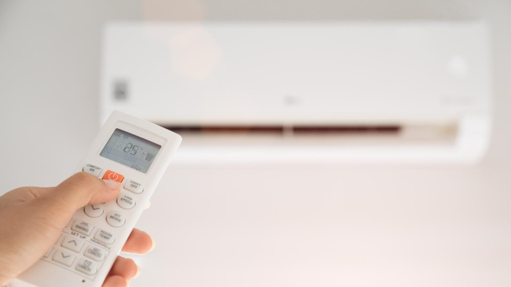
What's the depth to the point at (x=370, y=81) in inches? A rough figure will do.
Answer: around 41 in
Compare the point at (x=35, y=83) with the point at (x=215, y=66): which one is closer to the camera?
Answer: the point at (x=215, y=66)
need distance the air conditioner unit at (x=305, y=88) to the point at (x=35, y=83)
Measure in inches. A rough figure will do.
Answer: around 27 in
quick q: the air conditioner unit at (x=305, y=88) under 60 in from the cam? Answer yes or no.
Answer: yes
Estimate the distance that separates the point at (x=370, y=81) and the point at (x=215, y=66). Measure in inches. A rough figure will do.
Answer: around 13 in
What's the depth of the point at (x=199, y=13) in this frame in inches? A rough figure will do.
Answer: around 47 in
